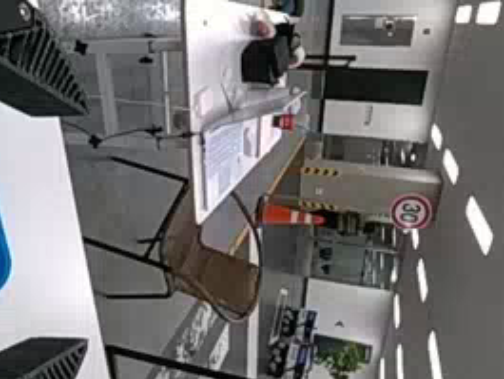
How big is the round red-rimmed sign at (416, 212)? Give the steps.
Physical span: about 45.8 cm
Opposite edges: (390, 212), (432, 212)
Span in pixels = 432 - 390 = 42 px
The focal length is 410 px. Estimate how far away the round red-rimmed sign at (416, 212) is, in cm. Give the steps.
Depth = focal length * physical span / span in pixels = 410 * 45.8 / 42 = 447.1 cm
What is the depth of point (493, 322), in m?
4.285
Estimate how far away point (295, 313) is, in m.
8.750
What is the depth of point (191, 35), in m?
0.996
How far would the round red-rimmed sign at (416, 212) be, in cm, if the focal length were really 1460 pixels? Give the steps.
Depth = focal length * physical span / span in pixels = 1460 * 45.8 / 42 = 1592.1 cm
